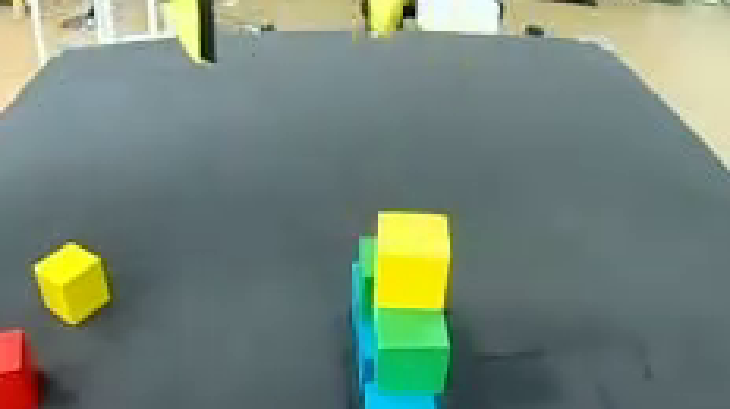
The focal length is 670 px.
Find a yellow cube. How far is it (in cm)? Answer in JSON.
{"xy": [410, 268], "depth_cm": 27.3}
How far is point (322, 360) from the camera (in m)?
0.344
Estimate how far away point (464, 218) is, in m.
0.450
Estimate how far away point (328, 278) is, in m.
0.396
